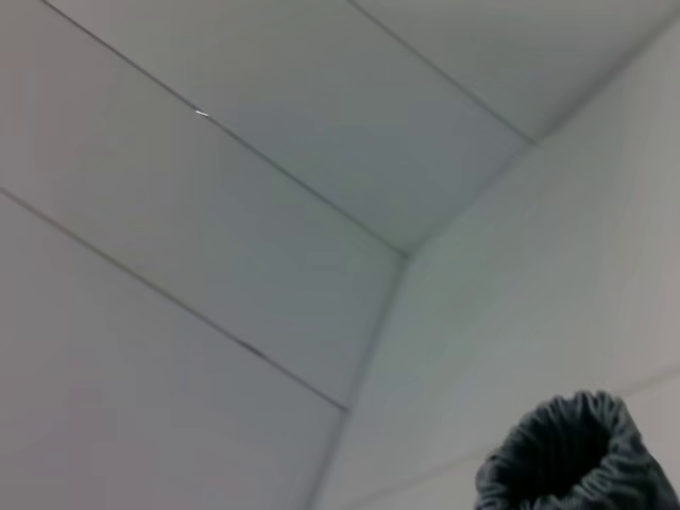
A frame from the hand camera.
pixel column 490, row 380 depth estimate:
72 cm
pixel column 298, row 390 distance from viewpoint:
107 cm
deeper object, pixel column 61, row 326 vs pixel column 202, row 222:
pixel column 202, row 222
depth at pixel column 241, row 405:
102 cm
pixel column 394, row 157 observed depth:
108 cm
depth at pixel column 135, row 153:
108 cm
